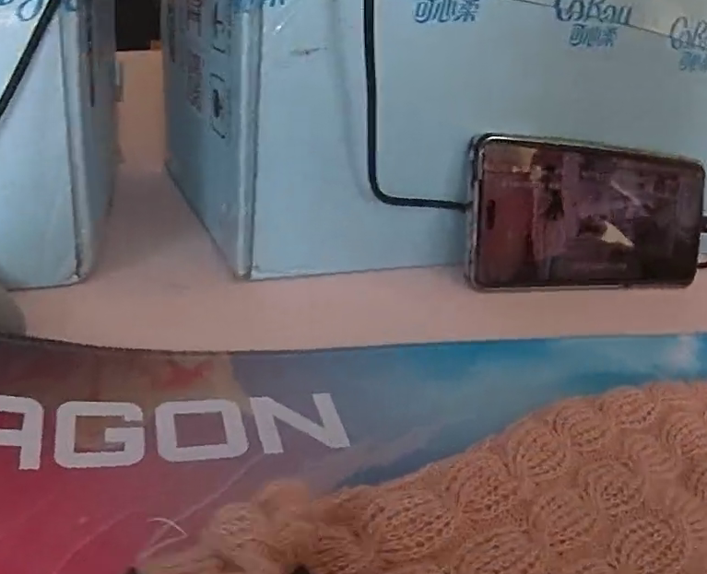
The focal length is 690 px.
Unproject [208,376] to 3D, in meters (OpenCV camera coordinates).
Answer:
(-0.051, 0.031, 0.238)

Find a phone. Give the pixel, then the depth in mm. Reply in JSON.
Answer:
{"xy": [584, 216], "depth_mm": 341}

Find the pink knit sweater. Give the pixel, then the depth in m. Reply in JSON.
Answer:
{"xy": [634, 548], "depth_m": 0.174}

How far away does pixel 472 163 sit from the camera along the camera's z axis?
0.321m

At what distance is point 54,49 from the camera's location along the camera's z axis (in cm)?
24.0

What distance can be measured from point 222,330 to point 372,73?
0.402 ft

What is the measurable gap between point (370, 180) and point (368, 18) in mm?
68

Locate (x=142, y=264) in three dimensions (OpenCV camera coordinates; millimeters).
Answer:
(-99, -12, 315)

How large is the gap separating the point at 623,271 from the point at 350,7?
0.201 m

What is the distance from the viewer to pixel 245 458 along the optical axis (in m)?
0.205

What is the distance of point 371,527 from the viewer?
160mm

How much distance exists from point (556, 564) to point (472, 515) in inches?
1.05

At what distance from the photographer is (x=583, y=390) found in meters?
0.266

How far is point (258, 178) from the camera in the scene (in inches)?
11.26

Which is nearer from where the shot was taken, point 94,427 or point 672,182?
point 94,427

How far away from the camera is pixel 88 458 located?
193 mm

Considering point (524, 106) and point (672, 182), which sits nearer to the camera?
point (524, 106)

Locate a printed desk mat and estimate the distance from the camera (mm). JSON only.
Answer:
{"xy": [36, 502], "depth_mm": 173}

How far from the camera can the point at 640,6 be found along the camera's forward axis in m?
0.321

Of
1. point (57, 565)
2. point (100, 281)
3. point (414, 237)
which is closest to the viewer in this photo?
point (57, 565)
